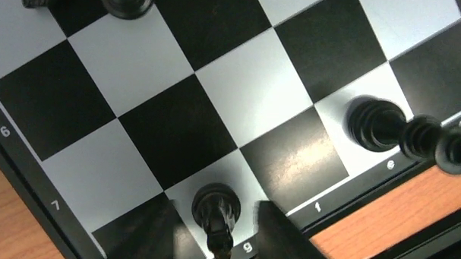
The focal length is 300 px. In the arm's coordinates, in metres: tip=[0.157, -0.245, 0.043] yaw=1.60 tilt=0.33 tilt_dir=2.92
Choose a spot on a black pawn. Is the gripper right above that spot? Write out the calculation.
Black pawn: pixel (216, 208)
Spot straight below the gripper: (217, 218)
Gap right in the image ≈ 0.000 m
Gap up in the image ≈ 0.001 m
Image right, in the arm's axes = (cos(yaw), sin(yaw)) = (cos(1.60), sin(1.60)) = (-0.029, 1.000)
Image up, in the arm's axes = (-sin(yaw), cos(yaw)) = (-1.000, -0.029)
Move = gap right × image right + gap up × image up = 0.000 × (-0.029, 1.000) + 0.001 × (-1.000, -0.029) = (-0.001, 0.000) m
New position = tip + move = (0.157, -0.245) + (-0.001, 0.000) = (0.156, -0.245) m
Distance to move = √((-0.001)² + 0.000²) = 0.001 m
Lined up (within 0.02 m)? 0.001 < 0.02, so yes
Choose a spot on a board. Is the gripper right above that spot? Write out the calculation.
Board: pixel (228, 86)
Spot straight below the gripper: (217, 218)
Gap right in the image ≈ 0.005 m
Gap up in the image ≈ 0.041 m
Image right, in the arm's axes = (cos(yaw), sin(yaw)) = (cos(1.60), sin(1.60)) = (-0.029, 1.000)
Image up, in the arm's axes = (-sin(yaw), cos(yaw)) = (-1.000, -0.029)
Move = gap right × image right + gap up × image up = 0.005 × (-0.029, 1.000) + 0.041 × (-1.000, -0.029) = (-0.041, 0.004) m
New position = tip + move = (0.157, -0.245) + (-0.041, 0.004) = (0.116, -0.241) m
Distance to move = √((-0.041)² + 0.004²) = 0.041 m
Lined up (within 0.02 m)? 0.041 ≥ 0.02, so no
